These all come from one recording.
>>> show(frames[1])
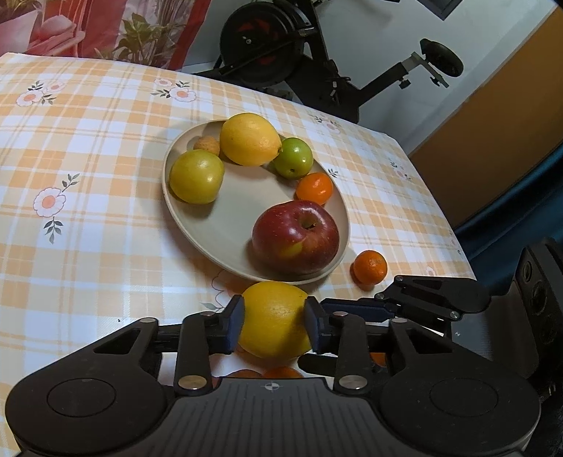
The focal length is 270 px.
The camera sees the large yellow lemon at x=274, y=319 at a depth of 5.8 inches.
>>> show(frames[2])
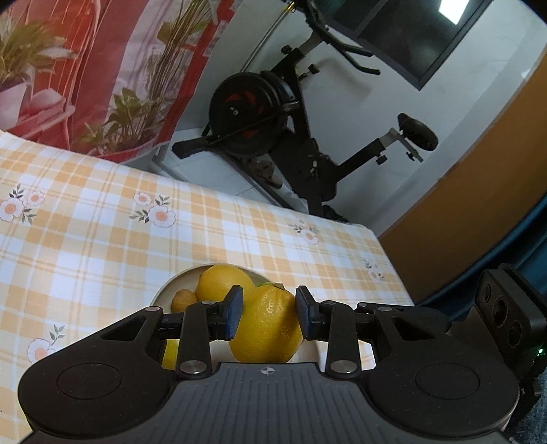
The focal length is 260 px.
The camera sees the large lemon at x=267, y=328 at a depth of 5.8 inches.
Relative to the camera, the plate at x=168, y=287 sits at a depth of 9.2 inches.
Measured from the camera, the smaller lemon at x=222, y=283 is 9.4 inches away.
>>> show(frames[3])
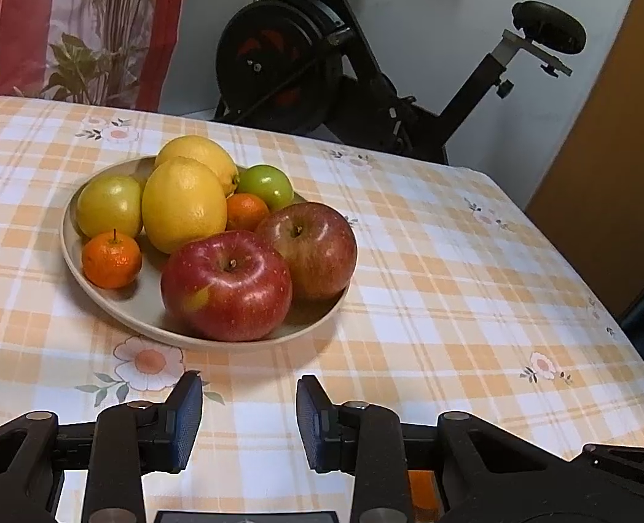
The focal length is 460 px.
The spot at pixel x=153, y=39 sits 35.1 inches from the camera.
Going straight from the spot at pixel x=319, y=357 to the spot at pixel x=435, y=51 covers 54.0 inches.
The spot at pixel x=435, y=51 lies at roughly 53.8 inches from the camera.
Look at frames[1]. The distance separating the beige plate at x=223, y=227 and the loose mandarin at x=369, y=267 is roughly 6.0 inches.
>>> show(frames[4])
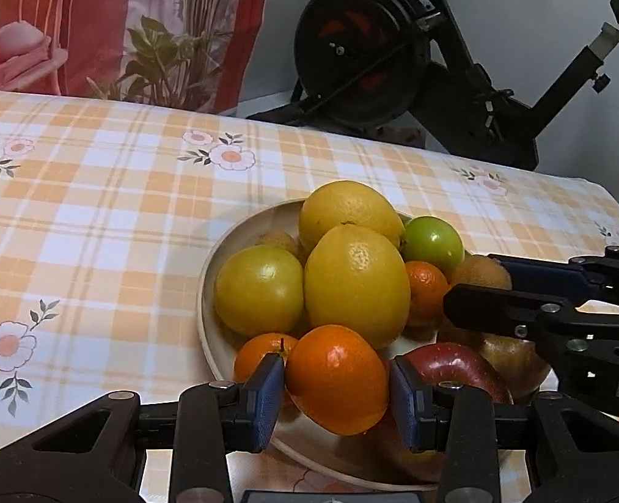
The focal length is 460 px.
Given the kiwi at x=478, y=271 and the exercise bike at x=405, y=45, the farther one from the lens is the exercise bike.
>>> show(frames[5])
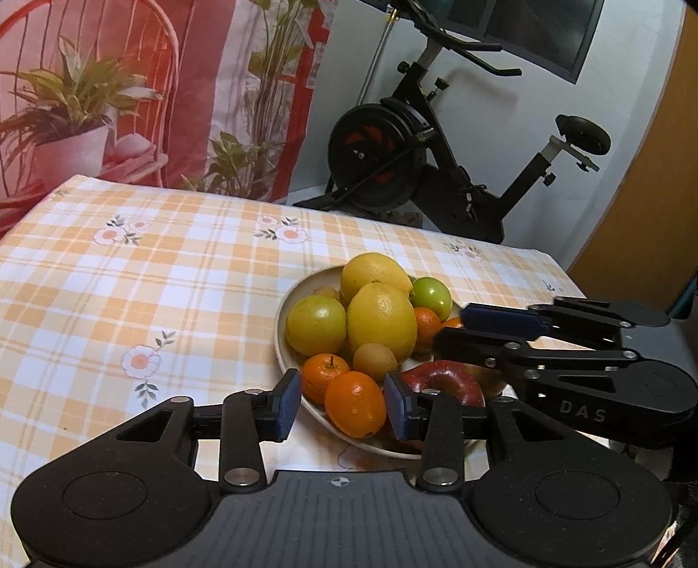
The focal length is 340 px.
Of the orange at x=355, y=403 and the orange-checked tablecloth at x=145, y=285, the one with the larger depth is the orange-checked tablecloth.
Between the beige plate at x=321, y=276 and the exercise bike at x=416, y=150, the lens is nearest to the beige plate.
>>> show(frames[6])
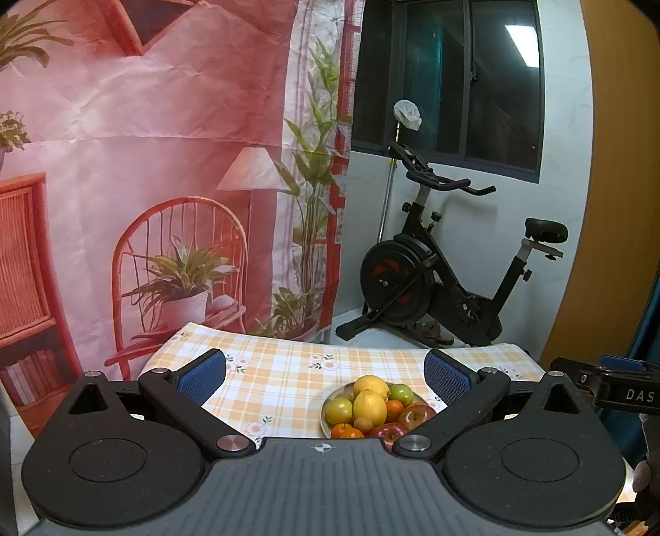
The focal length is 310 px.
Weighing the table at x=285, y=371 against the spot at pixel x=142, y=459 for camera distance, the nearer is the spot at pixel x=142, y=459.
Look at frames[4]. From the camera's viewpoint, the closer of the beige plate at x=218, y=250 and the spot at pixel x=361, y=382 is the spot at pixel x=361, y=382.
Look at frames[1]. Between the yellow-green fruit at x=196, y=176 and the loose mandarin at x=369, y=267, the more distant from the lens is the loose mandarin.
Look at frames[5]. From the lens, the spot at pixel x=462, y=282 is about 16.4 inches away.
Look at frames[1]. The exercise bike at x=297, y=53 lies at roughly 42.3 inches from the camera.
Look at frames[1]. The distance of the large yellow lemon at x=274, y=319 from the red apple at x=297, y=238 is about 2.6 inches.
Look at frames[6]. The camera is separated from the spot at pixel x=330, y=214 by 45.3 inches.
